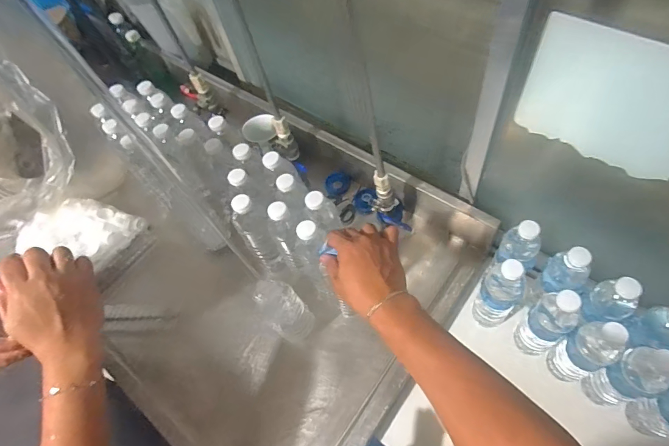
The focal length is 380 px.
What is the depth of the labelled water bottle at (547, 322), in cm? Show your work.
Endpoints: (520, 350), (577, 293)
Actual span ≈ 13.2 cm
Span in the image = √((577 − 520)² + (350 − 293)²) = 81 px
Depth = focal length × actual span ÷ span in the image = 380 × 13.2 ÷ 81 = 61.9 cm
